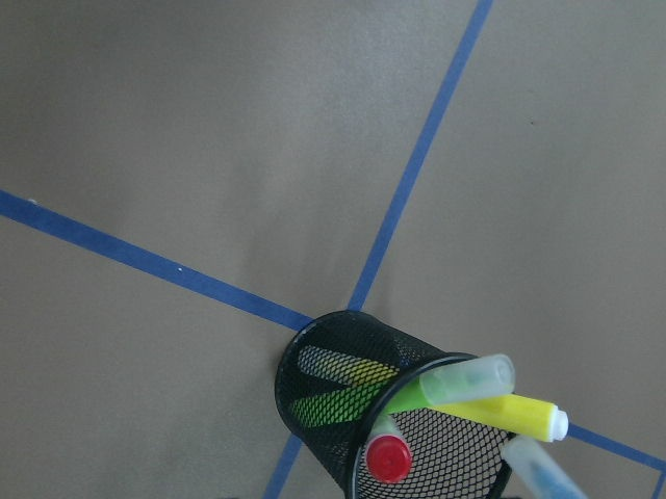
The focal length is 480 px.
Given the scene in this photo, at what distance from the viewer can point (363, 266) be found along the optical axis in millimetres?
287

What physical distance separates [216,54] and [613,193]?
12.41 inches

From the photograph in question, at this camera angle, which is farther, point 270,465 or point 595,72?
point 595,72

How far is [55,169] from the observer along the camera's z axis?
21.4 centimetres

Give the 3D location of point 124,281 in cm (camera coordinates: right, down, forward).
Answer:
(-10.0, 1.4, 23.2)

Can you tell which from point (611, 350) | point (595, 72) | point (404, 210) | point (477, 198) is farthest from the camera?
point (611, 350)

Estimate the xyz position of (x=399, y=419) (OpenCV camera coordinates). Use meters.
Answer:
(0.035, 0.089, 0.255)

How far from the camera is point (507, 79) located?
318mm

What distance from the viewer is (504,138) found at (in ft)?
1.06

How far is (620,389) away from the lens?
414 mm

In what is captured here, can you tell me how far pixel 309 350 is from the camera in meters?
0.26

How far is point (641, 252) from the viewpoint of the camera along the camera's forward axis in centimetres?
40.4

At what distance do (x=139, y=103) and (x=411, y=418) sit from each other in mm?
206

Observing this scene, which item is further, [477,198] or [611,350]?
[611,350]

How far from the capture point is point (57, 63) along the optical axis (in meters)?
0.21

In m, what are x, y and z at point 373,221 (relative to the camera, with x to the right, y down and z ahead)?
(0.024, -0.018, 0.287)

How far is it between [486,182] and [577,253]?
108 millimetres

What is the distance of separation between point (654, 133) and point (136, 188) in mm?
395

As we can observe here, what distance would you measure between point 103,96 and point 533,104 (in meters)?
0.27

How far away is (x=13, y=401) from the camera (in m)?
0.22

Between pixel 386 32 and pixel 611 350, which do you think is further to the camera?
pixel 611 350

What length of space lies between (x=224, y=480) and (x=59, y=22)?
0.788ft

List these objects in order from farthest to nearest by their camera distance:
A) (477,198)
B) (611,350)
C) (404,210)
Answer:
(611,350) → (477,198) → (404,210)
